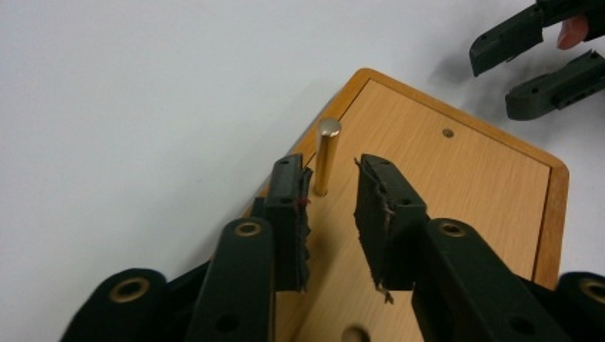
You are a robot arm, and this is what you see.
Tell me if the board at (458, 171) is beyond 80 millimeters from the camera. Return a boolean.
true
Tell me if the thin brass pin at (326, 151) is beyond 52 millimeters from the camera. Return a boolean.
true
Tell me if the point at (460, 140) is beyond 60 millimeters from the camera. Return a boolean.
true
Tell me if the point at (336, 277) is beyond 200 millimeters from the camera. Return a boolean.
false
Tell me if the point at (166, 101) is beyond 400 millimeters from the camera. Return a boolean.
false
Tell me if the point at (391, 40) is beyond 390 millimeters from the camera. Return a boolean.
false
